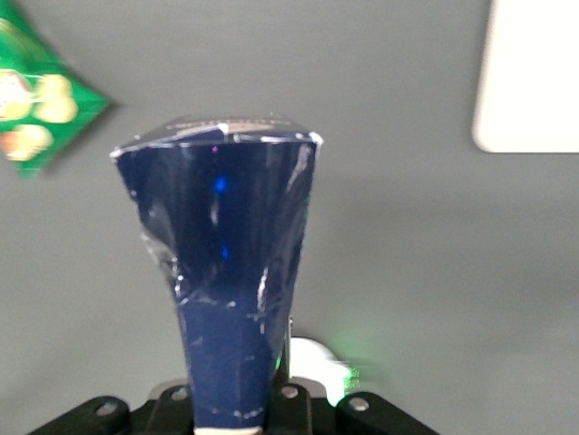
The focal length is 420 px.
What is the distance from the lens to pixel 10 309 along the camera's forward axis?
608 millimetres

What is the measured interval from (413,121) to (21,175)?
1.649 ft

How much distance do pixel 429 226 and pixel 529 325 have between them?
8.80 inches

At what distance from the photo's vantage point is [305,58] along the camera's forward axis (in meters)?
0.47

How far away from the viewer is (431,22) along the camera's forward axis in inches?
17.97

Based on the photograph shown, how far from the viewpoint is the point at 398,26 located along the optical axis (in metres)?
0.46

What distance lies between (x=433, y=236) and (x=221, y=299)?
0.52 m

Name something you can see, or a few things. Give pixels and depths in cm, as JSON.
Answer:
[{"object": "tray", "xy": [552, 59], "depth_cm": 46.6}, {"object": "box", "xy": [227, 269], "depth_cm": 8.4}]

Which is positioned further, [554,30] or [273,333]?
[554,30]

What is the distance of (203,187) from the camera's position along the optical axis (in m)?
0.08

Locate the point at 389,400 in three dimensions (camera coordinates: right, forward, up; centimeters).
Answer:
(15.8, 66.0, -28.8)

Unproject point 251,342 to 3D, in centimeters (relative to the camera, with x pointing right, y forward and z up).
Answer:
(-0.8, 9.1, -2.7)

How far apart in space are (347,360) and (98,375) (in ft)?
1.31

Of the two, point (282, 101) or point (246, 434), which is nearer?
point (246, 434)

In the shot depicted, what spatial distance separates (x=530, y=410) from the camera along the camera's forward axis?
2.182 ft

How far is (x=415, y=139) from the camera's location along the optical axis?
1.668ft

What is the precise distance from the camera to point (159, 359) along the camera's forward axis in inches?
25.25

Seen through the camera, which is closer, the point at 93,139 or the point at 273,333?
the point at 273,333
